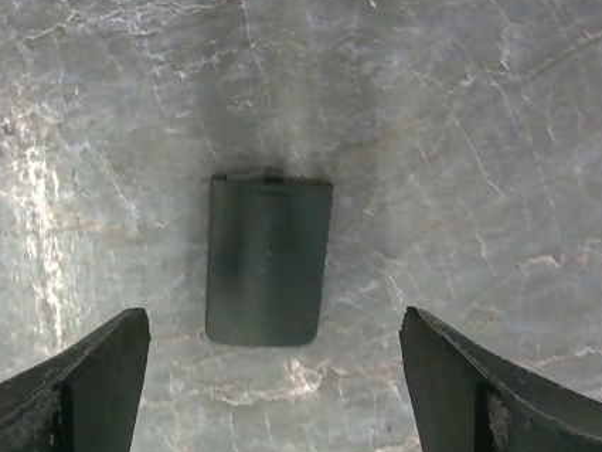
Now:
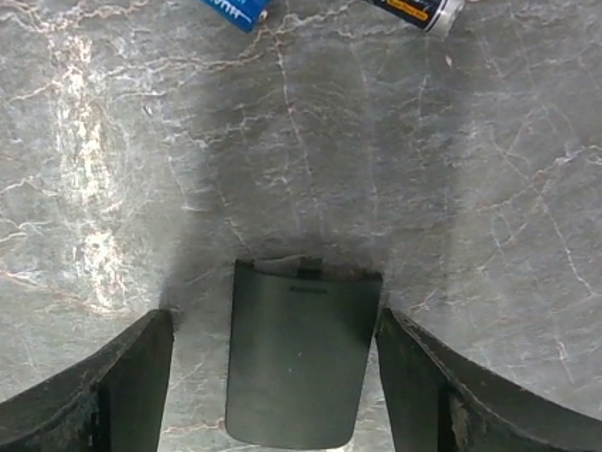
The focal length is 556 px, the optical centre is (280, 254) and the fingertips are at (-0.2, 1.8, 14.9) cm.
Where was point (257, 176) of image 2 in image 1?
[227, 101]
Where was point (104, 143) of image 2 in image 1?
[100, 76]
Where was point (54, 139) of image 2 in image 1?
[58, 73]
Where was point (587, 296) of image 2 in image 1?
[497, 198]
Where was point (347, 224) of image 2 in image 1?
[302, 141]
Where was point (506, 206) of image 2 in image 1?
[426, 121]
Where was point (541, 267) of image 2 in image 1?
[459, 173]
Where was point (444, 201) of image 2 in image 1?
[377, 119]
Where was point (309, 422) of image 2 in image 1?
[279, 321]
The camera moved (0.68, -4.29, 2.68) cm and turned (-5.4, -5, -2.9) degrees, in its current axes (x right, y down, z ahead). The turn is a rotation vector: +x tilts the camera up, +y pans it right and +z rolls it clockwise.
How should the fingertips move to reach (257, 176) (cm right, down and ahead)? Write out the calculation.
Same point in image 1: (227, 101)
Lens distortion: small
Corrected for the turn = (227, 101) rotated by (5.4, 5, 2.9) degrees = (284, 42)
Disparity in y = 42 - 176 = -134 px
Pixels from centre = 42 - 254 = -212 px
Depth = (focal length · move down - pixels from centre · move ahead) / disparity = (556 · (-4.29) - (-212) · 2.68) / (-134) = (-2385.24 - (-568.16)) / (-134) = -1817.08 / (-134) = 13.6 cm
Right of the camera = (x - centre x) · depth / focal length = (257 - 280) · 13.6 / 556 = -0.6 cm
Down from the camera = (y - centre y) · depth / focal length = (176 - 254) · 13.6 / 556 = -1.9 cm
From the fingertips = (right, down, depth) - fingertips = (-0.6, -1.9, 13.6) - (-0.2, 1.8, 14.9) = (-0.4, -3.7, -1.3) cm
Between the fingers? no
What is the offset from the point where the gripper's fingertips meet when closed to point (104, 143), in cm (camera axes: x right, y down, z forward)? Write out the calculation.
Same point in image 1: (100, 76)
Lens distortion: small
Corrected for the turn = (100, 76) rotated by (5.4, 5, 2.9) degrees = (157, 13)
Disparity in y = 13 - 143 = -130 px
Pixels from centre = 13 - 254 = -241 px
Depth = (focal length · move down - pixels from centre · move ahead) / disparity = (556 · (-4.29) - (-241) · 2.68) / (-130) = (-2385.24 - (-645.88)) / (-130) = -1739.36 / (-130) = 13.4 cm
Right of the camera = (x - centre x) · depth / focal length = (104 - 280) · 13.4 / 556 = -4.2 cm
Down from the camera = (y - centre y) · depth / focal length = (143 - 254) · 13.4 / 556 = -2.7 cm
From the fingertips = (right, down, depth) - fingertips = (-4.2, -2.7, 13.4) - (-0.2, 1.8, 14.9) = (-4.0, -4.5, -1.5) cm
Between the fingers? no
